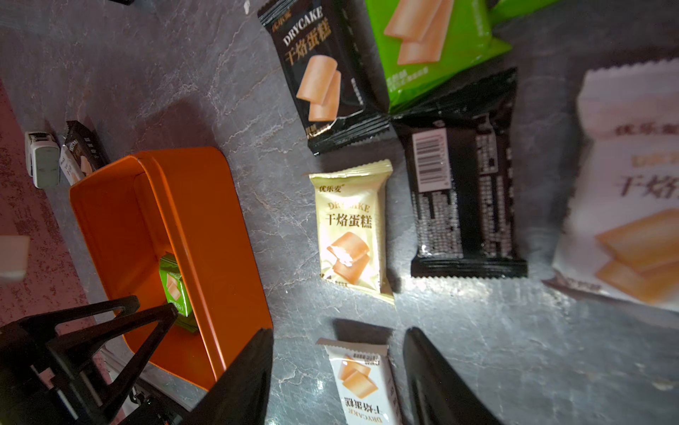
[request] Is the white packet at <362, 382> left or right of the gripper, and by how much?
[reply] 1.9 centimeters right
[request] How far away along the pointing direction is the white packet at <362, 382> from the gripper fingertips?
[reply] roughly 4.0 centimeters
